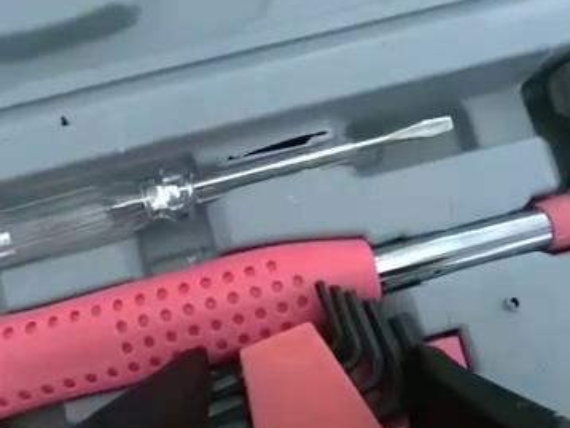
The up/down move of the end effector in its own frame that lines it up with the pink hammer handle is 10 mm up.
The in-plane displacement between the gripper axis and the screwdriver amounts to 31 mm left and 35 mm up.
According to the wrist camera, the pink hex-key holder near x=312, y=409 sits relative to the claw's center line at 1 mm down.
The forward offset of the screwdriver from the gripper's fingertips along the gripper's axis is 13 mm.
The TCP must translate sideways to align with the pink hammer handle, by 36 mm left.
